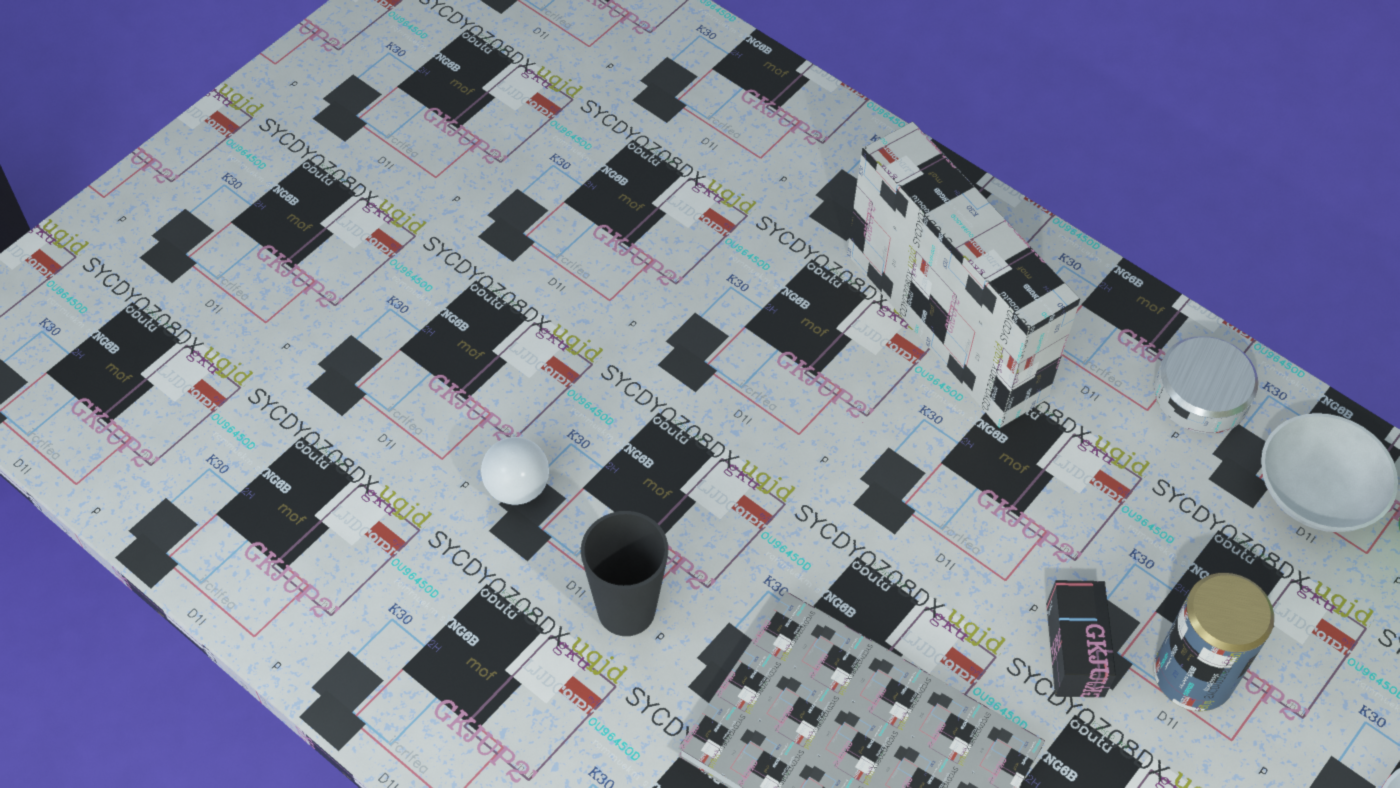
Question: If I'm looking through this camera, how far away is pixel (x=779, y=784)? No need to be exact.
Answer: 1.5 metres

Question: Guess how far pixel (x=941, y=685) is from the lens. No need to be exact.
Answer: 1.5 metres

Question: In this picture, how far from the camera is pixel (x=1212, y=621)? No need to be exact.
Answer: 1.4 metres

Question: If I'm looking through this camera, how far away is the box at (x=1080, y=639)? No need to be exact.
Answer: 1.5 metres

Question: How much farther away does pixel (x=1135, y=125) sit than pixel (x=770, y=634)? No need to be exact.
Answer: 1.1 metres

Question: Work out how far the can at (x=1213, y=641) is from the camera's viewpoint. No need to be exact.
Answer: 1.4 metres

